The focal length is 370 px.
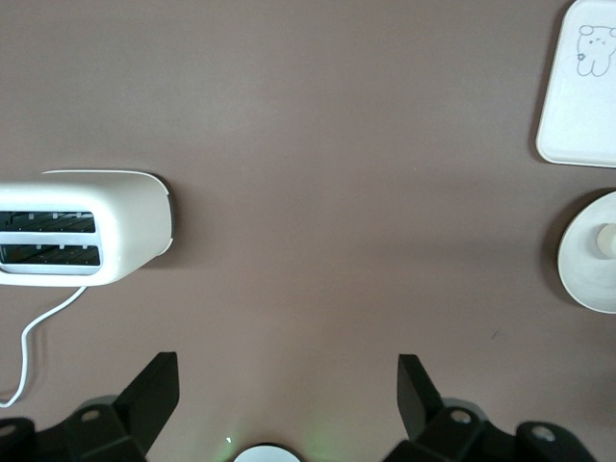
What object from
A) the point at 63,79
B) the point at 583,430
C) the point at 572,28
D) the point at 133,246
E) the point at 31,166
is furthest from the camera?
the point at 583,430

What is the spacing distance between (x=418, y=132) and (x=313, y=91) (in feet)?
0.542

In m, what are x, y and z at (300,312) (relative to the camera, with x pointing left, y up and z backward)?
(0.017, -0.130, -0.631)

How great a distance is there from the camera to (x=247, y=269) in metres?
0.616

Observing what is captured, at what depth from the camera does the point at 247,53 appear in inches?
20.92

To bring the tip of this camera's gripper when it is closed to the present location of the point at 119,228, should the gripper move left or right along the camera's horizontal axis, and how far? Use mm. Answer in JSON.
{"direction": "left", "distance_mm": 218}

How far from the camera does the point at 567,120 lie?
1.750 feet

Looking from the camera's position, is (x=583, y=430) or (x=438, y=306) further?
(x=583, y=430)

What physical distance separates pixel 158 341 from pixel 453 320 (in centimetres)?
51.3

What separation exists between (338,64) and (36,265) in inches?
18.89

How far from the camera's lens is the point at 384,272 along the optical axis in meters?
0.608

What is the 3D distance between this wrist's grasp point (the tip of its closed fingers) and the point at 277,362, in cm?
52.1

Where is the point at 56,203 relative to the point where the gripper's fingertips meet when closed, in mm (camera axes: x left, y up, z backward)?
(287, 99, -267)

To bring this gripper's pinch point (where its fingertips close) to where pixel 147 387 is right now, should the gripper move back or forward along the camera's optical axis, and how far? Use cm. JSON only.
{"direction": "back", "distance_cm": 4.1}

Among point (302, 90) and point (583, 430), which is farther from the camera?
point (583, 430)

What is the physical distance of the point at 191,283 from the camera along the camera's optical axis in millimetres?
626

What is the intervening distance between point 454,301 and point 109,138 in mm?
608

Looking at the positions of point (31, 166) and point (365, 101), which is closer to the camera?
point (365, 101)

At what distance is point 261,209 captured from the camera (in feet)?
1.932

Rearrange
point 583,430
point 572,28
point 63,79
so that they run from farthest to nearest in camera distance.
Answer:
point 583,430 > point 63,79 > point 572,28

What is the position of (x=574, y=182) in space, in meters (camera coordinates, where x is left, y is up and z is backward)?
(-0.399, 0.080, -0.560)

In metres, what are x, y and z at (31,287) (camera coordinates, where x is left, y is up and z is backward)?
(0.484, -0.090, -0.640)

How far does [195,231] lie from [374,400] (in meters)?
0.434

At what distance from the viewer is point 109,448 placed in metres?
0.085

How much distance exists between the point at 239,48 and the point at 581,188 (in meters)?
0.551

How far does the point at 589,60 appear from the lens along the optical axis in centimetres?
51.2

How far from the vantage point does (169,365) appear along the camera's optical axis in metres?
0.143
